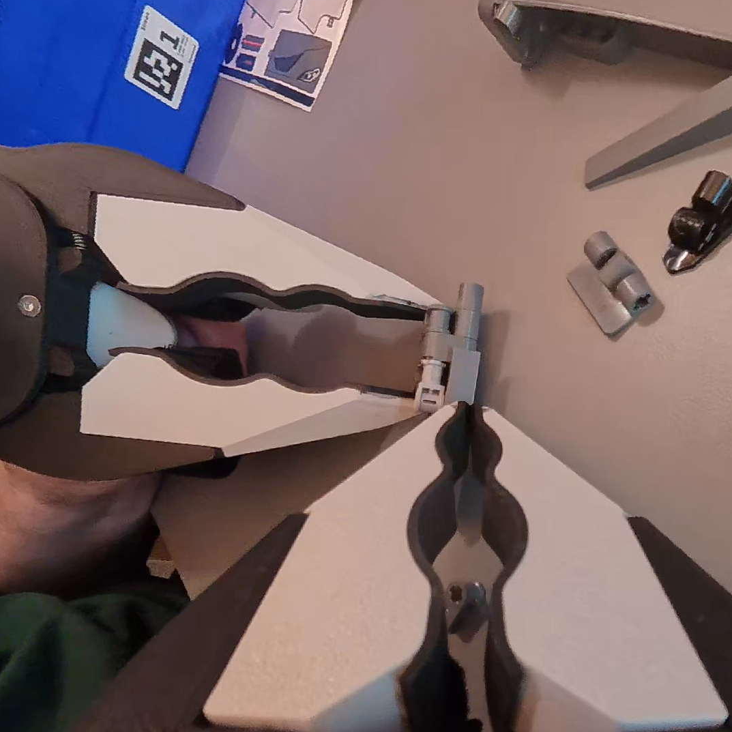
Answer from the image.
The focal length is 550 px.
Prompt: The spot at pixel 187,62 — depth (mm)?
Response: 396

Prompt: dist the spot at pixel 514,232 to the spot at pixel 187,62 (mm)?
Response: 296

Prompt: Report the depth value at the spot at pixel 514,232. Measure in mm.
Response: 175

Prompt: Depth of the spot at pixel 435,267 from the viewer (mm)?
Response: 198

